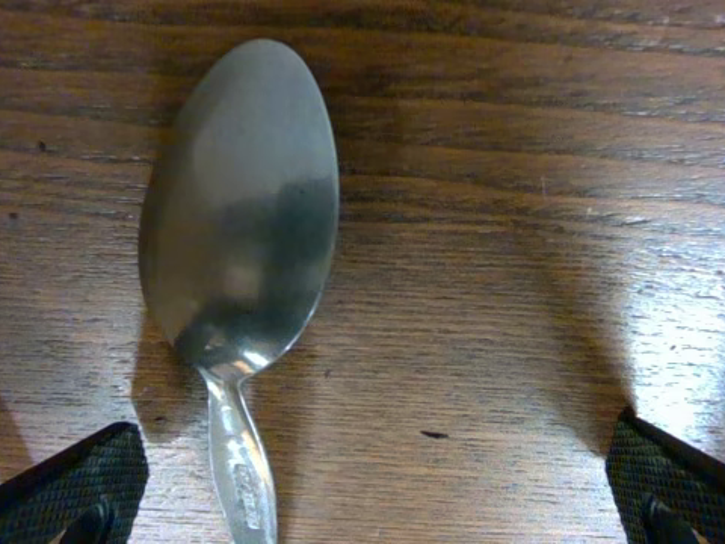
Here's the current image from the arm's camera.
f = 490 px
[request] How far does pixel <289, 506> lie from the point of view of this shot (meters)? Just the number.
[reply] 0.111
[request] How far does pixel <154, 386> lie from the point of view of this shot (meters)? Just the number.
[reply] 0.095
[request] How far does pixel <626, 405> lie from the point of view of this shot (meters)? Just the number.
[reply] 0.091
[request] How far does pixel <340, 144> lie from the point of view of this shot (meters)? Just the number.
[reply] 0.071
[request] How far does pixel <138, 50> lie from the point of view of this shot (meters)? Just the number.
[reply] 0.066
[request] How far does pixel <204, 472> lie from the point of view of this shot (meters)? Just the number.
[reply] 0.106
